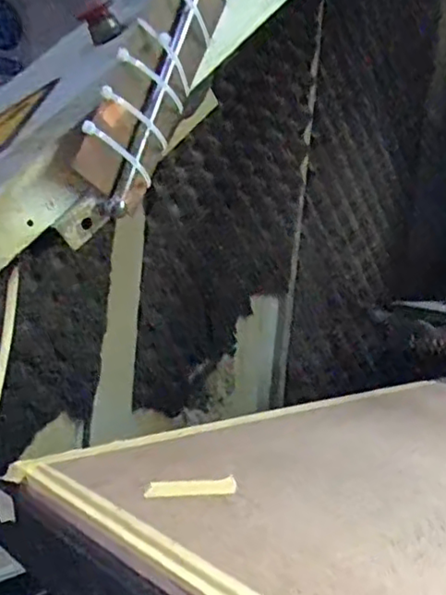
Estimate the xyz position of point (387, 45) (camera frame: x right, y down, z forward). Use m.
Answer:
(0.258, -0.395, 1.009)

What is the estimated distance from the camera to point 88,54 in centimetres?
59.3

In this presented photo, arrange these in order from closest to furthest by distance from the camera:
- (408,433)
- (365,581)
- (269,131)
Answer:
1. (365,581)
2. (408,433)
3. (269,131)

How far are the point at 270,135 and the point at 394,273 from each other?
0.397m

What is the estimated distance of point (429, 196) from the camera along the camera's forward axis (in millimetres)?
1168

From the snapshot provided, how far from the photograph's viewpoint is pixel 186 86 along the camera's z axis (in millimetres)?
472

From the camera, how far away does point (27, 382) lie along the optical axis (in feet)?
2.330

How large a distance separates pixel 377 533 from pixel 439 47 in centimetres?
94.5

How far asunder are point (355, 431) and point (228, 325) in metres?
0.372

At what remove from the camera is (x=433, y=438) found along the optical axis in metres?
0.544

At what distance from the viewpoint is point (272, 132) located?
2.830 ft

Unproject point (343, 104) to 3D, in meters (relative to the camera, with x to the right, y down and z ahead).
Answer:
(0.182, -0.292, 0.977)

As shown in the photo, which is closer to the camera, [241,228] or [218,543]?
[218,543]

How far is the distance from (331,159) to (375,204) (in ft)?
0.492

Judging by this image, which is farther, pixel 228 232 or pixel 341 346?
pixel 341 346

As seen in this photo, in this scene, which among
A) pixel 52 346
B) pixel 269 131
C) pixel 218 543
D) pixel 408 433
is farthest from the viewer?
pixel 269 131

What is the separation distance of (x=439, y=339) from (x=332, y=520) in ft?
1.496

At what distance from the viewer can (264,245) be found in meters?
0.903

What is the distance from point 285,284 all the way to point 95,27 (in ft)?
1.581

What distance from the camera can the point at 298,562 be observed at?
12.32 inches

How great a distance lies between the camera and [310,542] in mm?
332

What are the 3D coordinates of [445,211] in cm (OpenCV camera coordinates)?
(40.6, -15.8, 118.2)

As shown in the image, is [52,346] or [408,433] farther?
[52,346]
